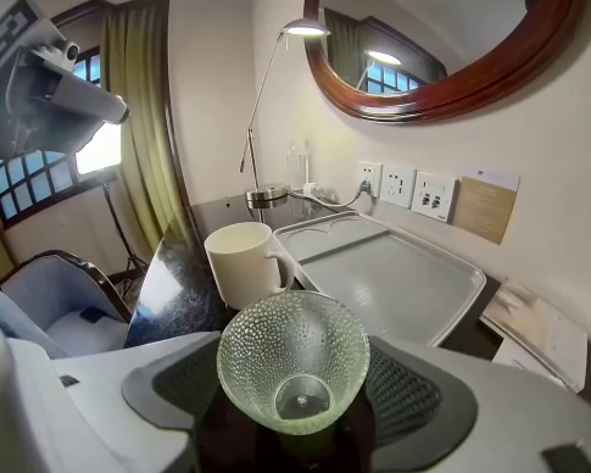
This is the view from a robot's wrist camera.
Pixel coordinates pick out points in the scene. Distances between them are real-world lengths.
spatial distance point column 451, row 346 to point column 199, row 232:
56 cm
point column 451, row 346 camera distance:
15 cm
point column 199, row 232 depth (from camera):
47 cm
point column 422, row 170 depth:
33 cm
